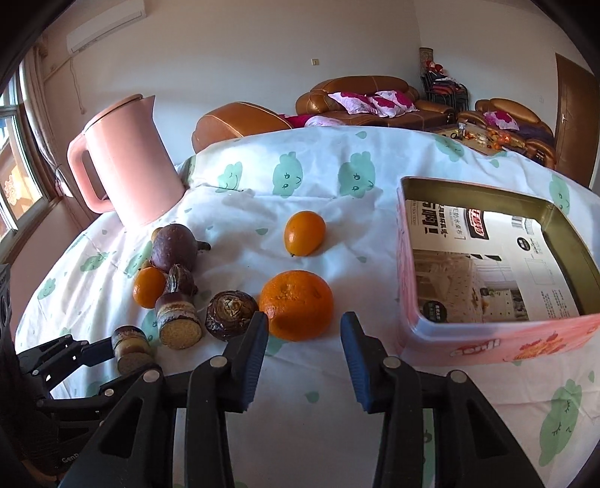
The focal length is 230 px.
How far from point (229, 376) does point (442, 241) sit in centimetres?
19.7

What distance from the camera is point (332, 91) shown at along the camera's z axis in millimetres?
2026

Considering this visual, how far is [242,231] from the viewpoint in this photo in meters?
0.242

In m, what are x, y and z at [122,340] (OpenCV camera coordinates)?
(-0.135, 0.061, 0.125)

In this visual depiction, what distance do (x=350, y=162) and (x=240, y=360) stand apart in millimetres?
246

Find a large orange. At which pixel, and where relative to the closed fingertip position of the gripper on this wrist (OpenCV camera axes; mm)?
(296, 304), offset (-4, -11, -1)

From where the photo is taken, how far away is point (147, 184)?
29.5cm

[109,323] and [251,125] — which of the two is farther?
[251,125]

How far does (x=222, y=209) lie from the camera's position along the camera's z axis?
0.272m

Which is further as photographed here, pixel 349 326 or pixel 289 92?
pixel 289 92

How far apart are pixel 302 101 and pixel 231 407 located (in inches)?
107.04

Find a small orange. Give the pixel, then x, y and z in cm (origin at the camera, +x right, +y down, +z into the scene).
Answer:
(304,233), at (0.1, -2.1, 18.7)

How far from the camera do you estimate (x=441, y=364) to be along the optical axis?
0.109 m

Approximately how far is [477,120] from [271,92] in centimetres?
266.3

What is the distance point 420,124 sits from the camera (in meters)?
2.019

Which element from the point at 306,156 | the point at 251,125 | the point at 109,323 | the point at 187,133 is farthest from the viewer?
the point at 187,133

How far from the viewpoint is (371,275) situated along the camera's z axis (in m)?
0.172

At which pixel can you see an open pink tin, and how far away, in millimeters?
(488, 338), 83 millimeters

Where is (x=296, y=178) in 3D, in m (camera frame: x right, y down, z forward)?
(-0.008, -0.102, 0.283)

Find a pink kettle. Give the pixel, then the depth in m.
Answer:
[128, 169], 0.262 m

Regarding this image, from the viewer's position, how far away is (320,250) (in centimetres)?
19.8
